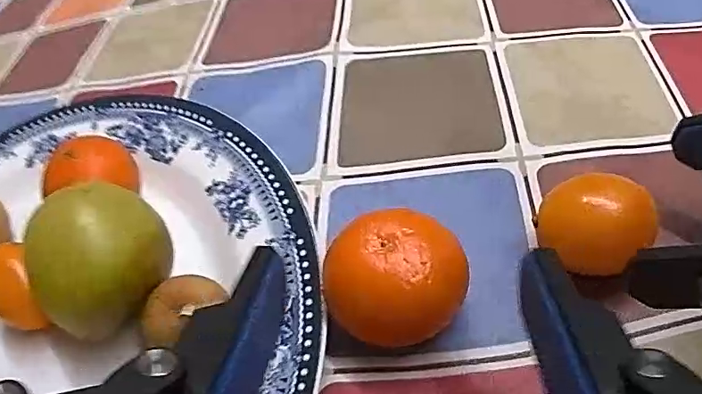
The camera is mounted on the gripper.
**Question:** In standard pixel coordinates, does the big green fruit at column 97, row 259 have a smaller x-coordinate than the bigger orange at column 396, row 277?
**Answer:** yes

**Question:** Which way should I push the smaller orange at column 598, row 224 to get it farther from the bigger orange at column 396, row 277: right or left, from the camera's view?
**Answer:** right

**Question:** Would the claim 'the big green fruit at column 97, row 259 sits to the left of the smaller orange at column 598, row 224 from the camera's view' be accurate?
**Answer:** yes

